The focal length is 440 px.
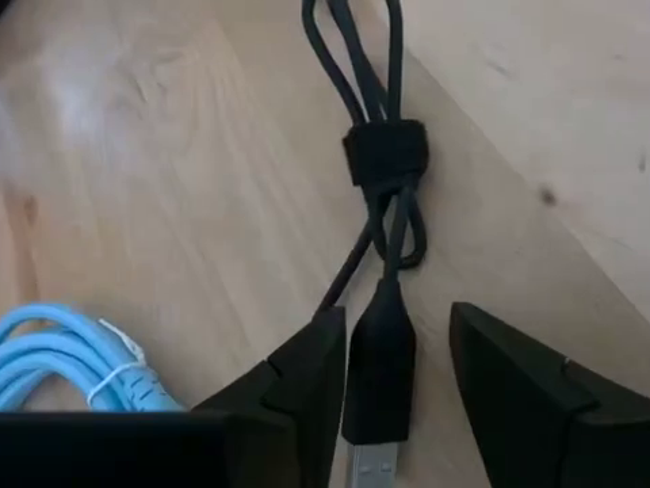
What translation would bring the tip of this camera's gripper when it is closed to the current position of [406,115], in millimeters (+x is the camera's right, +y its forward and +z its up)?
(4, 8, 53)

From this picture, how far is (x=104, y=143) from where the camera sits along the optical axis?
0.188 meters

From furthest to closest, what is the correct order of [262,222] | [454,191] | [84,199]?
[84,199]
[262,222]
[454,191]

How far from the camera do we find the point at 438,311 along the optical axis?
103 mm

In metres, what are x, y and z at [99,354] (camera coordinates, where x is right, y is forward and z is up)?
(-0.070, 0.141, -0.035)

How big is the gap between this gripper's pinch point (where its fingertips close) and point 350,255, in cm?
2.1

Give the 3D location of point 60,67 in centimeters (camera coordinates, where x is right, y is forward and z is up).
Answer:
(-12.8, 21.9, 8.6)

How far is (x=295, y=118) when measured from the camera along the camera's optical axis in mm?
136

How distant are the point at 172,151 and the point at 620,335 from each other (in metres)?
0.150

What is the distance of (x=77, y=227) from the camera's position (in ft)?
0.616

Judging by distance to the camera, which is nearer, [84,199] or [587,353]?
[587,353]

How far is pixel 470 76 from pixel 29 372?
0.172 metres

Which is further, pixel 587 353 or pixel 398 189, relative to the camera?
pixel 398 189

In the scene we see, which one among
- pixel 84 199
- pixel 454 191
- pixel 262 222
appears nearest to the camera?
pixel 454 191

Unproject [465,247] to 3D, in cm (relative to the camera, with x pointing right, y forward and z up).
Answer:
(3.4, 10.2, -0.1)

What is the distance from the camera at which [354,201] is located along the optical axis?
120 mm

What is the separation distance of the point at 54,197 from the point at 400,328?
0.175 meters

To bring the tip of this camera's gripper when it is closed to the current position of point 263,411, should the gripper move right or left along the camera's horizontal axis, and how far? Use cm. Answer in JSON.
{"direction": "left", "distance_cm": 2.6}

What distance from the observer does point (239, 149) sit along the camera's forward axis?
14.7 cm

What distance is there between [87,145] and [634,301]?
0.206 m

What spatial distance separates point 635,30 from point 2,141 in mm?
278

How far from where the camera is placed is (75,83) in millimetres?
209

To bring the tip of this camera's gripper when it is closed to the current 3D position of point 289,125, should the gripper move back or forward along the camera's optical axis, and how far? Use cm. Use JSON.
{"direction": "forward", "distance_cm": 2.9}

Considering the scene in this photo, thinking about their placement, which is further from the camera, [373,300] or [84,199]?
[84,199]

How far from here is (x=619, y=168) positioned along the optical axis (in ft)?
0.287

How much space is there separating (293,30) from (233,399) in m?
0.122

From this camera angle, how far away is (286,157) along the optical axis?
13.5 cm
